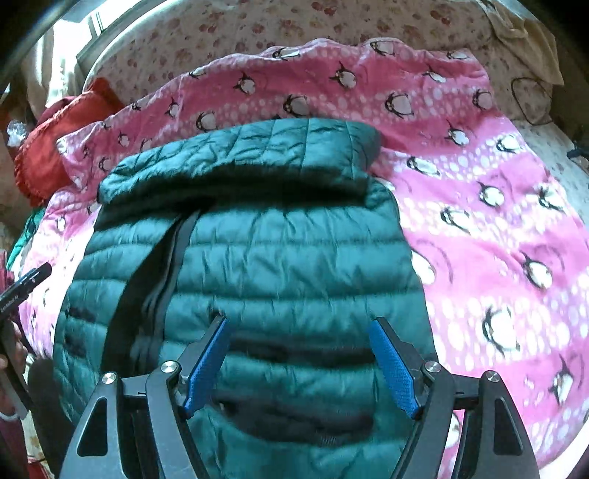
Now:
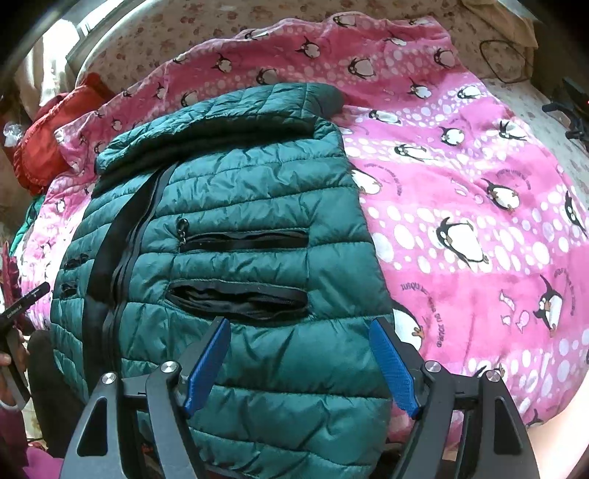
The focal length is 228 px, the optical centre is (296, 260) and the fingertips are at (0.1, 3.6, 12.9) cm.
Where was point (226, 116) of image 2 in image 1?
[262, 165]
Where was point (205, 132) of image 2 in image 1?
[231, 177]
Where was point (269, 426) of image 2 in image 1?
out of view
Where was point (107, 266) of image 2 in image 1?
[123, 342]
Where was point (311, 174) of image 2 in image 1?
[376, 270]
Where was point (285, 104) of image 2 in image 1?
[333, 156]
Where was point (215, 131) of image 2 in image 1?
[243, 178]
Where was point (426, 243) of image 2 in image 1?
[473, 339]
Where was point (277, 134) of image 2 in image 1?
[321, 192]
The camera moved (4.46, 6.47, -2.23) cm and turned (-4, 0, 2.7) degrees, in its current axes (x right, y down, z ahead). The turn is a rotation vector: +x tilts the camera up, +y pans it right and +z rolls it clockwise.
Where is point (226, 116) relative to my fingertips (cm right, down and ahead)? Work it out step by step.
Same point in image 1: (262, 165)
Lens distortion: too large to triangulate
Depth by eye ≈ 22.2 cm
Right of the camera ≈ -8.2 cm
Down from the camera ≈ -17.1 cm
From the fingertips = (right, down, depth) - fingertips = (-8.2, -17.1, 22.2) - (0.1, 3.6, 12.9) = (-8.3, -20.7, 9.3) cm
Between the fingers? no
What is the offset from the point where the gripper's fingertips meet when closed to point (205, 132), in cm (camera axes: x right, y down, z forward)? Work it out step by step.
Same point in image 1: (231, 177)
Lens distortion: too large to triangulate
Depth by eye ≈ 23.5 cm
Right of the camera ≈ -11.3 cm
Down from the camera ≈ -16.1 cm
From the fingertips = (right, down, depth) - fingertips = (-11.3, -16.1, 23.5) - (0.1, 3.6, 12.9) = (-11.4, -19.7, 10.6) cm
Between the fingers? no
